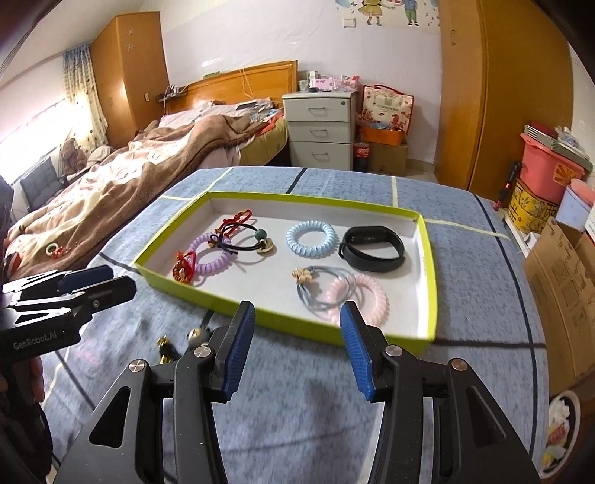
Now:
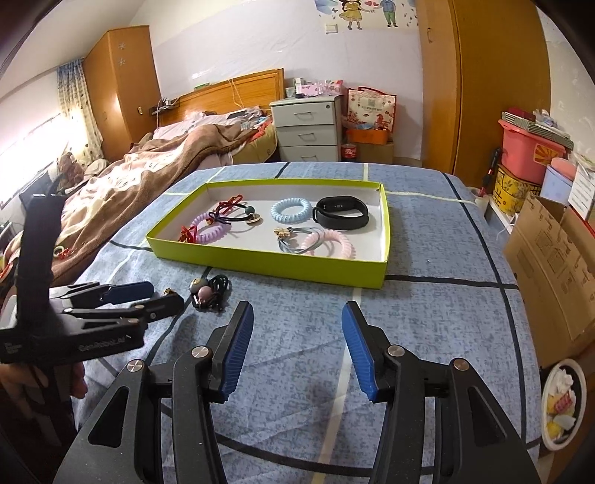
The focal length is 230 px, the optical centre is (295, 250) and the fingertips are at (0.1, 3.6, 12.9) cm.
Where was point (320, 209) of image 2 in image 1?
[348, 244]
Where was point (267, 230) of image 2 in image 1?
[282, 265]
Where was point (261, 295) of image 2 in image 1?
[276, 359]
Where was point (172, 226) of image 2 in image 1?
[167, 248]
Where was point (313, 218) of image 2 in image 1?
[338, 252]
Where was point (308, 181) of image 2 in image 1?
[331, 202]
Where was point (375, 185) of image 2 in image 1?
[411, 214]
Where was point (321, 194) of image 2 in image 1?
[347, 219]
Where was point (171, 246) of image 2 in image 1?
[165, 282]
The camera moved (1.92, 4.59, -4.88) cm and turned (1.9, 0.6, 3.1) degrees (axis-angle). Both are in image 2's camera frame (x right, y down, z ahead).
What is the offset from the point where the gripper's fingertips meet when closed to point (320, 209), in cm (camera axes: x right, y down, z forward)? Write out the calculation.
Match in image 1: (348, 244)
Lens distortion: small
With the camera's turn undone = (348, 244) rotated by (-1.9, -0.6, -3.1) degrees = (345, 249)
Shift in y = 249 - 209 = 40 px
Pixels from centre = 249 - 250 = -1 px
Depth = (focal length * move down - pixels from centre * move ahead) / shift = (230 * 4.59 - (-1) * (-4.88)) / 40 = (1055.7 - 4.88) / 40 = 1050.82 / 40 = 26.3 cm
Right of the camera = (x - centre x) * depth / focal length = (320 - 295) * 26.3 / 230 = 2.9 cm
Down from the camera = (y - centre y) * depth / focal length = (209 - 250) * 26.3 / 230 = -4.7 cm
Offset = (right, down, depth) - fingertips = (2.9, -4.7, 26.3) - (0.1, 3.6, 12.9) = (2.8, -8.3, 13.4) cm
If I closed now, would that point be between the fingertips? no
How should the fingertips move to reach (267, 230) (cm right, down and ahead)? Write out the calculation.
Match in image 1: (282, 265)
Lens distortion: small
With the camera's turn undone = (282, 265) rotated by (-1.9, -0.6, -3.1) degrees = (281, 273)
Shift in y = 273 - 230 = 43 px
Pixels from centre = 273 - 250 = 23 px
Depth = (focal length * move down - pixels from centre * move ahead) / shift = (230 * 4.59 - 23 * (-4.88)) / 43 = (1055.7 - (-112.24)) / 43 = 1167.94 / 43 = 27.2 cm
Right of the camera = (x - centre x) * depth / focal length = (267 - 295) * 27.2 / 230 = -3.3 cm
Down from the camera = (y - centre y) * depth / focal length = (230 - 250) * 27.2 / 230 = -2.4 cm
Offset = (right, down, depth) - fingertips = (-3.3, -2.4, 27.2) - (0.1, 3.6, 12.9) = (-3.4, -6.0, 14.3) cm
If I closed now, would that point be between the fingertips? no
